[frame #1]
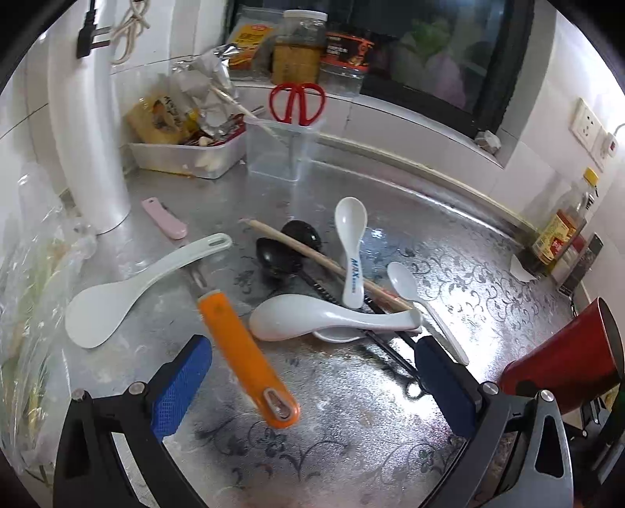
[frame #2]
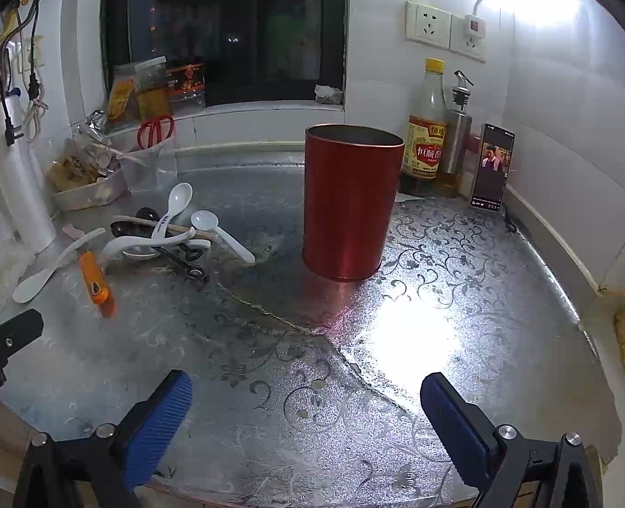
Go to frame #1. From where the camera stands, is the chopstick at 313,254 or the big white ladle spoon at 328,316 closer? The big white ladle spoon
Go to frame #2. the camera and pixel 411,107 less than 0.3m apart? No
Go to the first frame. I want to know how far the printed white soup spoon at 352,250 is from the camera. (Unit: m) Around 0.240m
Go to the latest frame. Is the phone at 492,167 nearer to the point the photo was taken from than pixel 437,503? No
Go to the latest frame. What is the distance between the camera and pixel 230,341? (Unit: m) Around 0.220m
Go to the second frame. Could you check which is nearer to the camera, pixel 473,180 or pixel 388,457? Pixel 388,457
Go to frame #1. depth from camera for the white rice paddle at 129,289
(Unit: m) Around 0.178m
